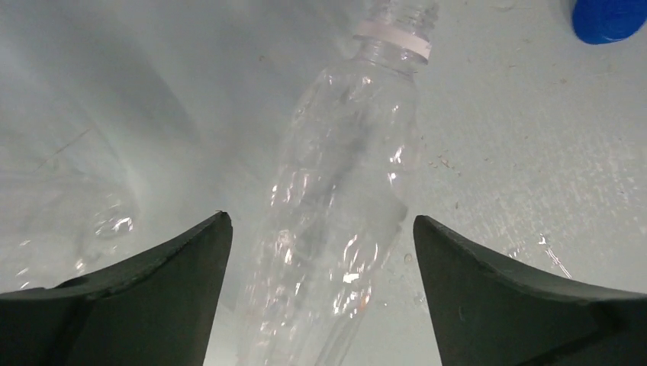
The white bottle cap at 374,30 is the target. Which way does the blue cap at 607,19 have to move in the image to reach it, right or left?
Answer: left
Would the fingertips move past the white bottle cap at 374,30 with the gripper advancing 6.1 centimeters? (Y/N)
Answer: N
